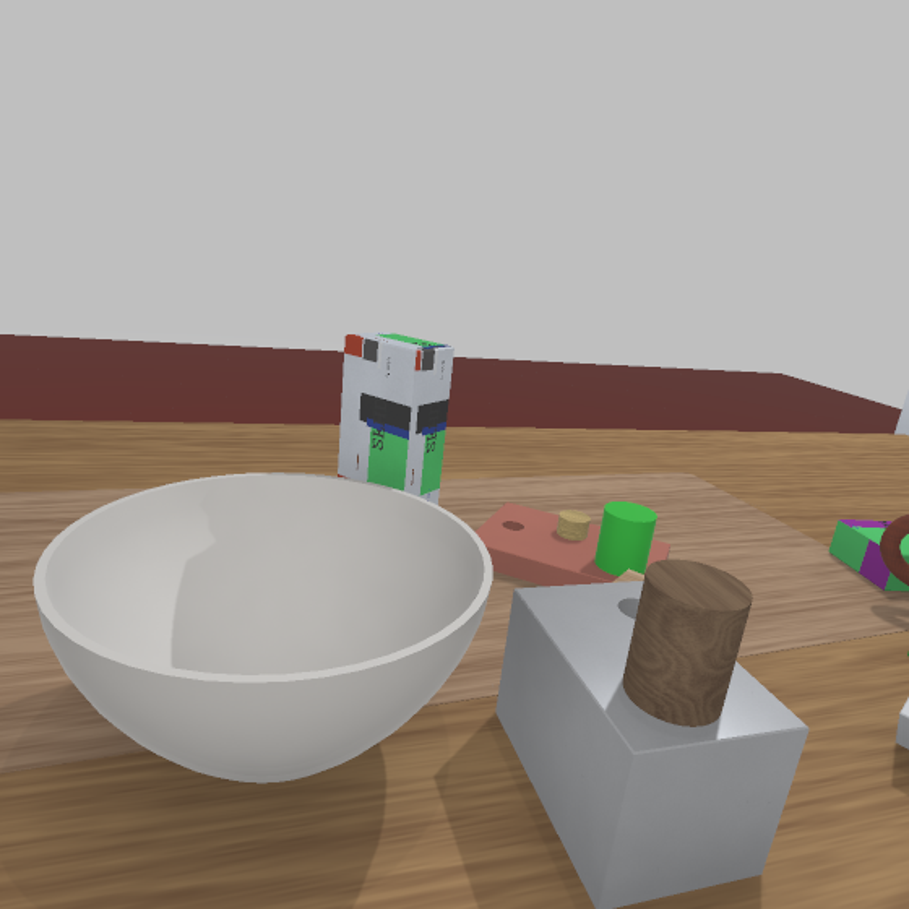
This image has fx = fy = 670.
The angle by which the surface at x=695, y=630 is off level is 90°.
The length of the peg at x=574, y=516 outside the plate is 0.012 metres.
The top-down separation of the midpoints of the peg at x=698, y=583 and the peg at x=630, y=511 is 0.169 metres.
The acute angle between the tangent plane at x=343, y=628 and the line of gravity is 42°.
